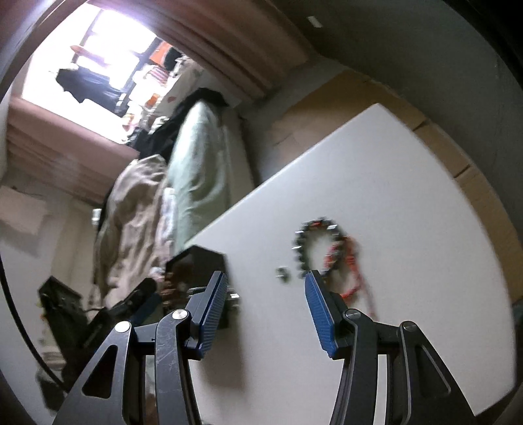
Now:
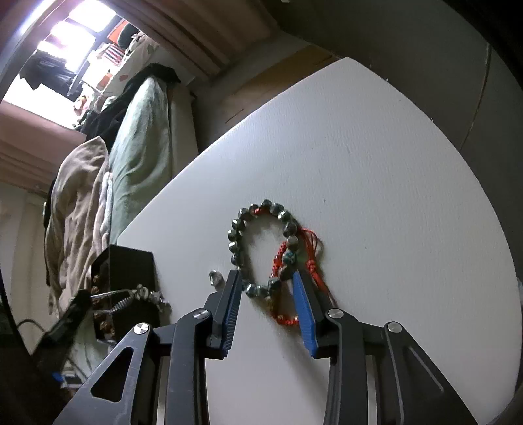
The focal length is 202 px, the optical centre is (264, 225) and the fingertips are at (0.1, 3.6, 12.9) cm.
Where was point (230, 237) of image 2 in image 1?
[294, 242]
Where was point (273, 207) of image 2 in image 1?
[325, 221]
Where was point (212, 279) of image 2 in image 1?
[281, 273]
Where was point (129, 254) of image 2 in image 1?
[208, 255]
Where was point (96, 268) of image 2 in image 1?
[169, 267]
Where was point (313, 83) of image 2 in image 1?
[353, 128]
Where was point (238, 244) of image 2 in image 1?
[301, 247]
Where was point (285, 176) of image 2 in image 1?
[336, 200]
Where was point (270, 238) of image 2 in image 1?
[324, 244]
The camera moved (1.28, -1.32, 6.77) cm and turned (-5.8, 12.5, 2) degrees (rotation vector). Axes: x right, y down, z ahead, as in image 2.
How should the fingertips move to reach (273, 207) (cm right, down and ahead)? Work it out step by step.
Match in image 1: (325, 221)
Lens distortion: small
Without the rotation = (325, 221) rotated by (5.8, -12.5, -2) degrees = (279, 200)
Parallax in y = 200 - 207 = -7 px, too small to triangulate
Depth by eye ≈ 13.7 cm
Right of the camera = (x - centre x) × depth / focal length = (273 - 264) × 13.7 / 202 = 0.6 cm
Down from the camera = (y - centre y) × depth / focal length = (207 - 225) × 13.7 / 202 = -1.2 cm
From the fingertips = (right, down, depth) - fingertips = (0.6, -1.2, 13.7) - (0.1, 3.6, 12.9) = (0.5, -4.8, 0.8) cm
If I closed now, would that point be between the fingertips? no
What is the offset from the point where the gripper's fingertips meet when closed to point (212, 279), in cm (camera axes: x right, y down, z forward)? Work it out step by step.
Match in image 1: (281, 273)
Lens distortion: small
Without the rotation = (281, 273) rotated by (5.8, -12.5, -2) degrees = (238, 252)
Parallax in y = 252 - 279 = -27 px
Pixels from centre = 252 - 225 = 27 px
Depth = (focal length × move down - pixels from centre × move ahead) / parallax = (202 × (-1.32) - 27 × 6.77) / (-27) = (-266.64 - 182.79) / (-27) = -449.43 / (-27) = 16.6 cm
Right of the camera ≈ -4.5 cm
Down from the camera ≈ 4.7 cm
From the fingertips = (right, down, depth) - fingertips = (-4.5, 4.7, 16.6) - (0.1, 3.6, 12.9) = (-4.6, 1.1, 3.7) cm
If I closed now, would that point be between the fingertips? no
